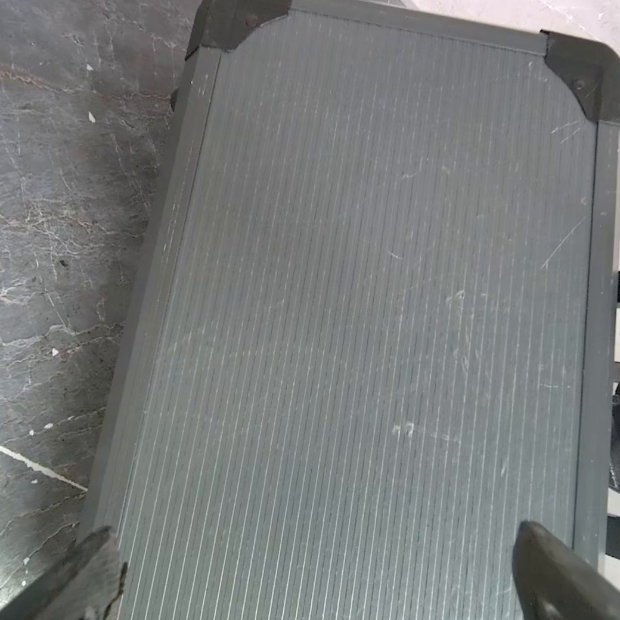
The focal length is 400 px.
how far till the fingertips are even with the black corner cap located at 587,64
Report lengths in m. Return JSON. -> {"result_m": 0.157}
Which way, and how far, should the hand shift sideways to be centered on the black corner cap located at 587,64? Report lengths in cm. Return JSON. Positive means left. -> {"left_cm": -12.7}
